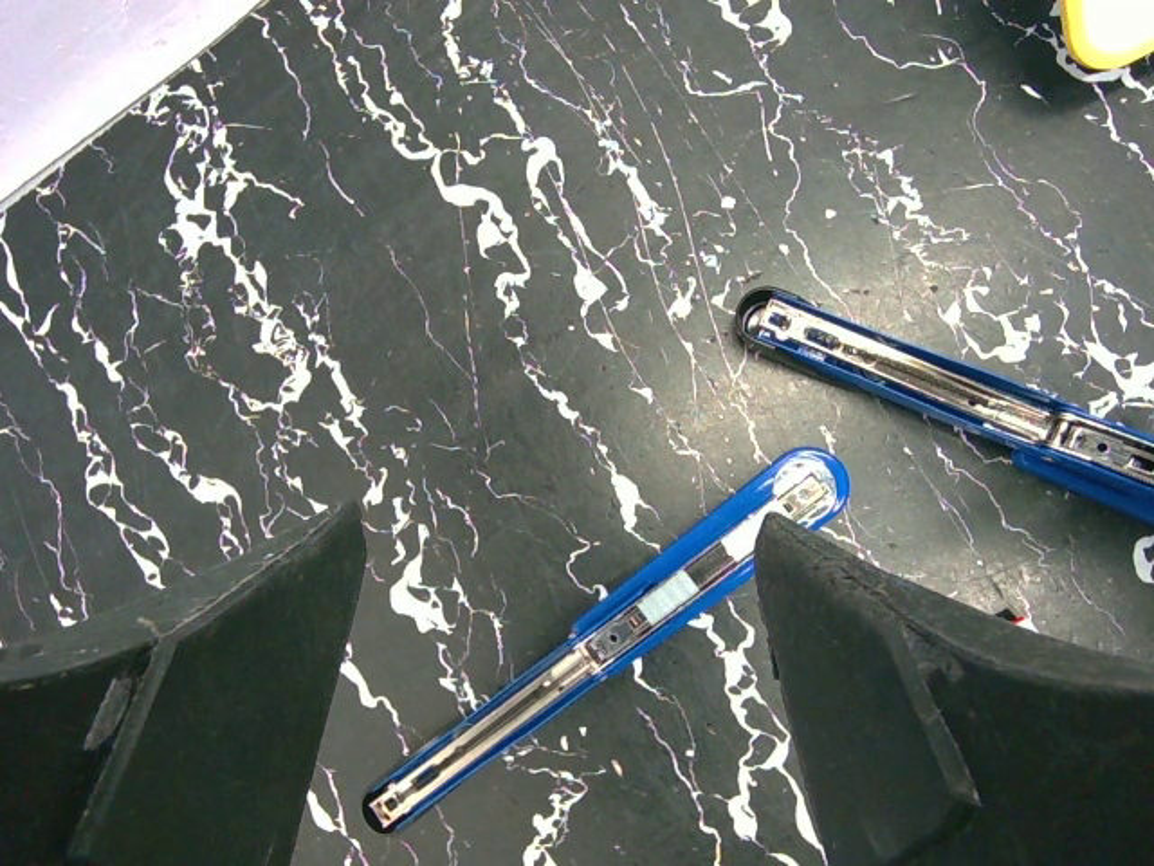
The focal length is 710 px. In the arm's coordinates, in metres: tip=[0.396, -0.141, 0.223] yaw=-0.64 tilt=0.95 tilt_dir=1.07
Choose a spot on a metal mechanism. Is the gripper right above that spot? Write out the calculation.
Metal mechanism: pixel (803, 486)
Where the gripper would land: (641, 501)
Offset right in the image ≈ 0.075 m
Offset up in the image ≈ 0.008 m
Image right, in the arm's axes = (cos(yaw), sin(yaw)) = (cos(-0.64), sin(-0.64)) = (0.802, -0.597)
Image up, in the arm's axes = (-sin(yaw), cos(yaw)) = (0.597, 0.802)
Move = offset right · image right + offset up · image up = 0.075 · (0.802, -0.597) + 0.008 · (0.597, 0.802) = (0.065, -0.038) m
Target = tip + move = (0.396, -0.141) + (0.065, -0.038) = (0.461, -0.179) m
Length of the move = √(0.065² + (-0.038)²) = 0.075 m
Lined up (within 0.02 m)? 0.075 ≥ 0.02, so no
